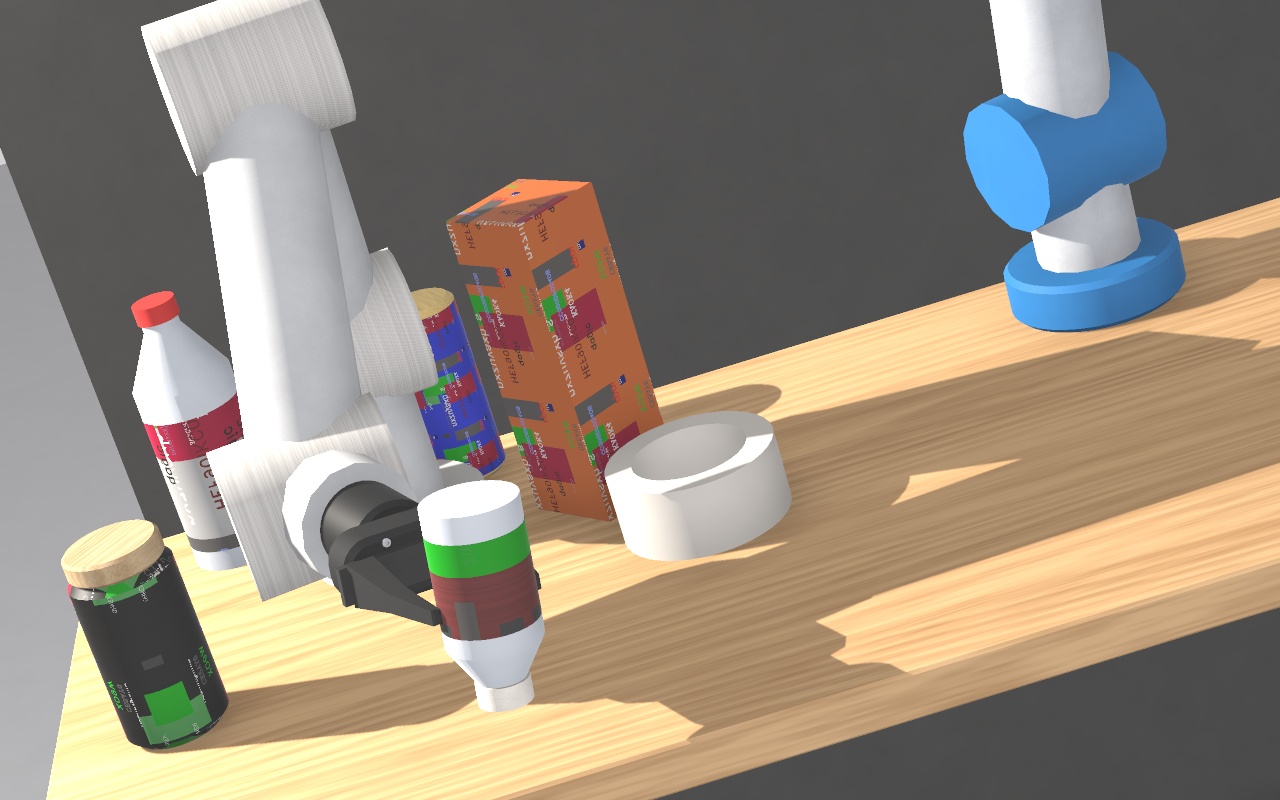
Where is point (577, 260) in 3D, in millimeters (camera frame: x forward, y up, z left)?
(1682, 89, 40)

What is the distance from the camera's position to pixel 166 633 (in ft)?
5.163

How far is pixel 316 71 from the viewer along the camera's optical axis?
5.168 ft

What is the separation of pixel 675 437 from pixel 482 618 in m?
0.388

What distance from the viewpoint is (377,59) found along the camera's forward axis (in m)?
2.105

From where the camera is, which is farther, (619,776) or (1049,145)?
(1049,145)

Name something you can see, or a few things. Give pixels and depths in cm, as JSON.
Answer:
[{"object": "jar", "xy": [144, 634], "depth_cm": 156.7}]

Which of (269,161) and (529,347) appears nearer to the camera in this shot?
(269,161)

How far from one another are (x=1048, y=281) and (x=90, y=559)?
2.212 feet

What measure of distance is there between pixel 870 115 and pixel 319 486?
2.686 feet

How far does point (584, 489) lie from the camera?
1726 mm

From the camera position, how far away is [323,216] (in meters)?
1.584

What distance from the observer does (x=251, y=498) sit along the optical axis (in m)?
1.526

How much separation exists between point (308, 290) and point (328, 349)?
0.122 feet

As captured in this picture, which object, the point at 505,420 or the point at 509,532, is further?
the point at 505,420

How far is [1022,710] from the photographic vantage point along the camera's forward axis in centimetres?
239.0

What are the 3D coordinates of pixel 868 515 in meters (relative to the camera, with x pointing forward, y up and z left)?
(1.630, -0.072, -0.142)

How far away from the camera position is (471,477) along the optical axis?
1764 mm
